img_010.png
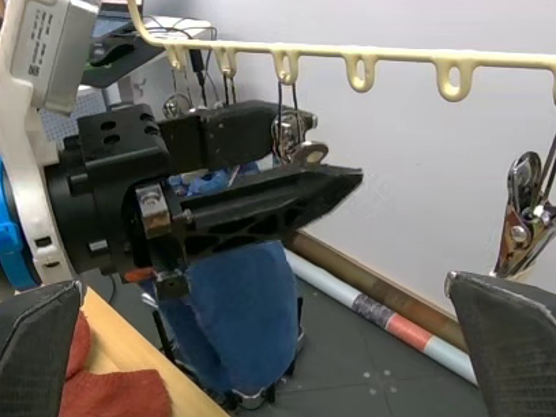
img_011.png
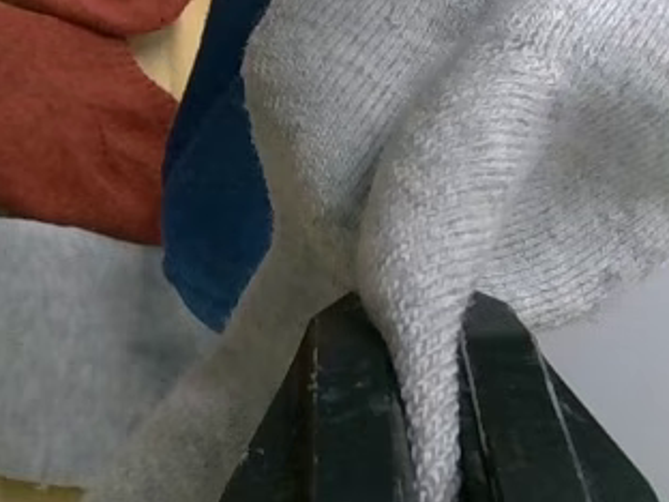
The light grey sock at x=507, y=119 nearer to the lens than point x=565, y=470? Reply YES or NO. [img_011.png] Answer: NO
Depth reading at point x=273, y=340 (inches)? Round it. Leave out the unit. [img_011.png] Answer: 4
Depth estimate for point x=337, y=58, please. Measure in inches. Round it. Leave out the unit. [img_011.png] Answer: 4
